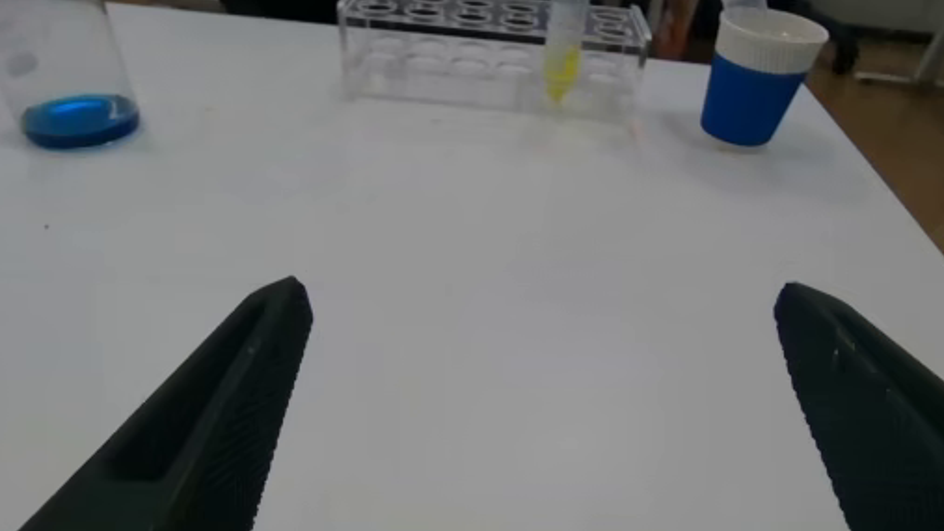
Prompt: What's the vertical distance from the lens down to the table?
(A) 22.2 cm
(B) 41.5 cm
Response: A

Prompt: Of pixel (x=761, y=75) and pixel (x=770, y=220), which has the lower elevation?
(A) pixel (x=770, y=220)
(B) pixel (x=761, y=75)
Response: A

